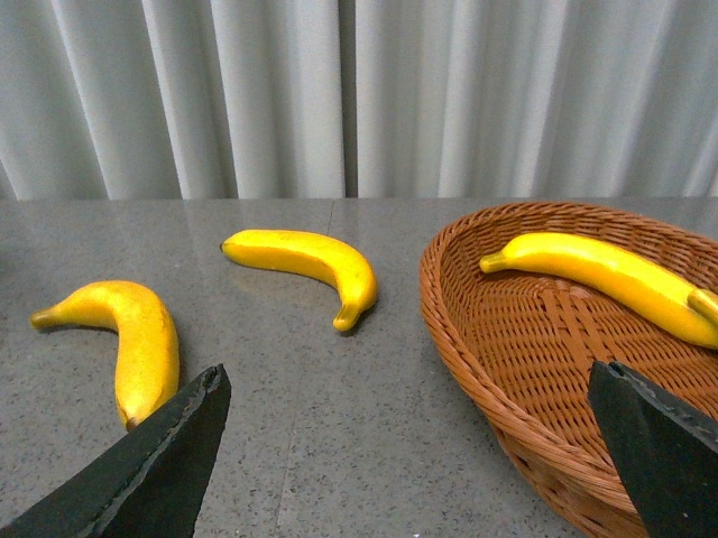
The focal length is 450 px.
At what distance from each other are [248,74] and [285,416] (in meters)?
0.464

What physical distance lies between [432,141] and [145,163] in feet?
1.365

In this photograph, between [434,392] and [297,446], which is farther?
[434,392]

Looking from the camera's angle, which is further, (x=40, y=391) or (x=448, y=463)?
(x=40, y=391)

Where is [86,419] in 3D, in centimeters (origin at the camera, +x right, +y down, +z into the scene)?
(-18.1, 9.7, 29.4)

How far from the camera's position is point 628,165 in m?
0.641

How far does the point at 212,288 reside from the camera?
43.4 cm

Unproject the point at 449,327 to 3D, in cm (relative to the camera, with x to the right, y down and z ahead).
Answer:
(5.3, 3.2, 26.4)

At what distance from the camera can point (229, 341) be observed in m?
0.363

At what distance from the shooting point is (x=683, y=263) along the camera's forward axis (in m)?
0.379

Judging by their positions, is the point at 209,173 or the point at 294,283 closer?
the point at 294,283

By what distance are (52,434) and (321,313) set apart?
0.688 ft

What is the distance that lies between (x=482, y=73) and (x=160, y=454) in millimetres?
625

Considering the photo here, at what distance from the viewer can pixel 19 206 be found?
62.6cm

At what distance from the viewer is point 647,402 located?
8.2 centimetres

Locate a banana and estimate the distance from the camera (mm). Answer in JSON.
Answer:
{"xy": [610, 276], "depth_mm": 373}

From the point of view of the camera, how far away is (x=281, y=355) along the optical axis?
0.347 meters

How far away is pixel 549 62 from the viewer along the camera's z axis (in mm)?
566
